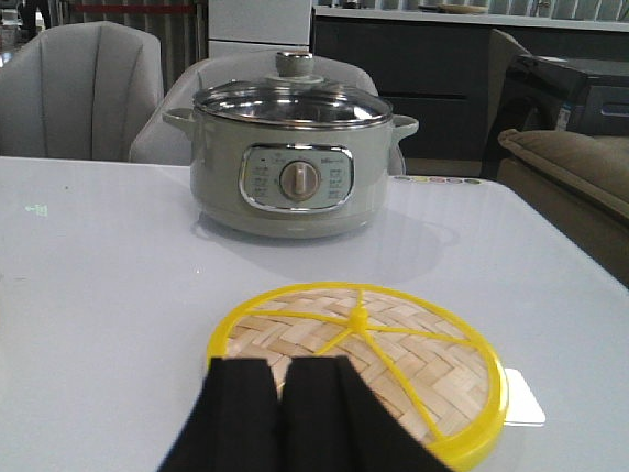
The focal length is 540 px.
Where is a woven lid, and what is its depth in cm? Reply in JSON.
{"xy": [434, 373], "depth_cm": 37.2}
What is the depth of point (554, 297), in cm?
54.4
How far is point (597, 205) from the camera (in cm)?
124.9
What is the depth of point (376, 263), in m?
0.592
